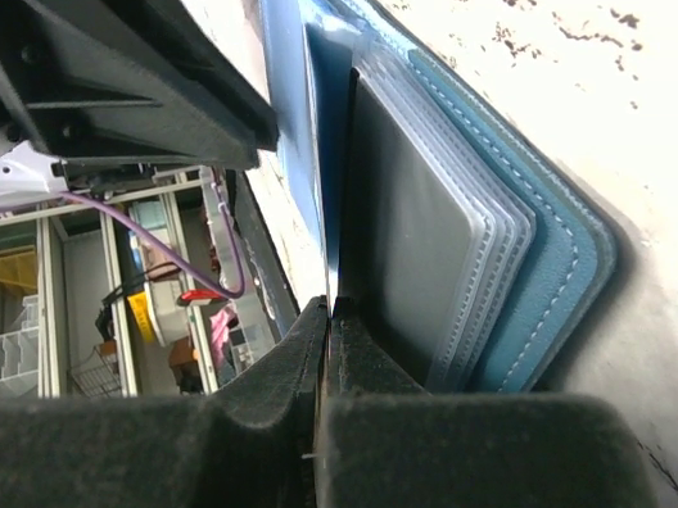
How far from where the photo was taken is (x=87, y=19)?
0.505ft

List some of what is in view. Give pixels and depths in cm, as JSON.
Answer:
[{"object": "holder", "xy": [545, 252], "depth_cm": 7.2}]

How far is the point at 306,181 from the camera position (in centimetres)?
18.0

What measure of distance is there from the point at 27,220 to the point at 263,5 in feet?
9.496

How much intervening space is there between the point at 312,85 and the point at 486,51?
5.3 cm

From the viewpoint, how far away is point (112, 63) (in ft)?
0.543

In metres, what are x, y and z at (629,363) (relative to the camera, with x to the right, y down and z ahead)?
(0.041, 0.015, 0.069)

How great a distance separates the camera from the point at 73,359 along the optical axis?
2377mm

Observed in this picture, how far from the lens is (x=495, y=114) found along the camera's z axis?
0.083 meters

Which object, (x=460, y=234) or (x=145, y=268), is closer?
(x=460, y=234)

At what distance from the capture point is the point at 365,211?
124 mm

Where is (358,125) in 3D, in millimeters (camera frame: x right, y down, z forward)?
(5, -29, 114)

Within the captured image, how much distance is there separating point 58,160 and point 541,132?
473 millimetres

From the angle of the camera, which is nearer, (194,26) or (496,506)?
(496,506)

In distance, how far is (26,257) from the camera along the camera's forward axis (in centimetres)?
258.5

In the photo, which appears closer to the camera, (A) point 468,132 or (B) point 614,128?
(B) point 614,128

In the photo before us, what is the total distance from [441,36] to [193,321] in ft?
7.965

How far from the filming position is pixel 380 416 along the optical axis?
33 mm
